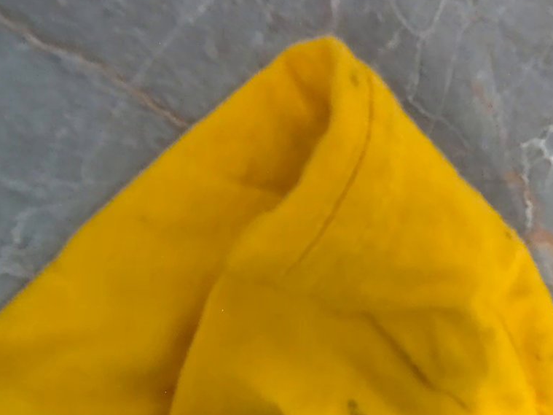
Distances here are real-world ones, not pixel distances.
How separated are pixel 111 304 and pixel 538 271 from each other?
0.279ft

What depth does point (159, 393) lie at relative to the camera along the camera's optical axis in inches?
3.34

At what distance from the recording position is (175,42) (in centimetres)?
7.8

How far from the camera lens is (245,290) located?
0.270 ft

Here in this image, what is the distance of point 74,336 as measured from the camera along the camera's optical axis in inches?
3.23

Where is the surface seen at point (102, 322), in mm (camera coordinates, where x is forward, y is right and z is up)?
(82, -25, -16)

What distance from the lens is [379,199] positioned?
0.264 feet

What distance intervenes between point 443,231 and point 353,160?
2.2 cm

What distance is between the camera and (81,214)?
0.083 m

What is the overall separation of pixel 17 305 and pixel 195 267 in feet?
0.084

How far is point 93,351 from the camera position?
3.25 inches

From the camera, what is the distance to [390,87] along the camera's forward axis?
85 mm

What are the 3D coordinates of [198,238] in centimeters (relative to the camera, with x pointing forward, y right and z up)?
(8.1, -1.1, -0.4)

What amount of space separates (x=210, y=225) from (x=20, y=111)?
30 millimetres

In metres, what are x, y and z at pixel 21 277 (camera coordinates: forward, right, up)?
(0.085, -0.037, -0.009)

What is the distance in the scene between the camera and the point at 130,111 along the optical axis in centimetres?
8.0

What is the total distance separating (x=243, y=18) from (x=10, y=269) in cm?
5.0

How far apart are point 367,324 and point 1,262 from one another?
0.057m
